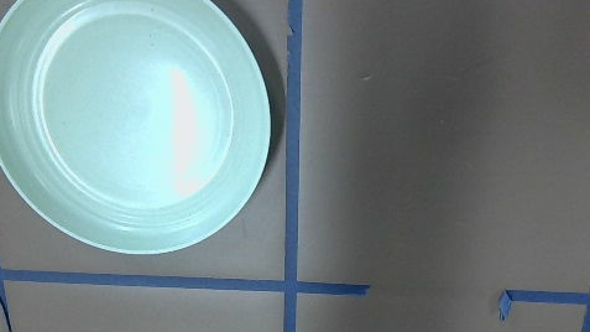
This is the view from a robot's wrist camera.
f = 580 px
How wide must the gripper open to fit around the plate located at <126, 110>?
19.5 centimetres
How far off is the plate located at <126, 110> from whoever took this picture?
40.7 centimetres
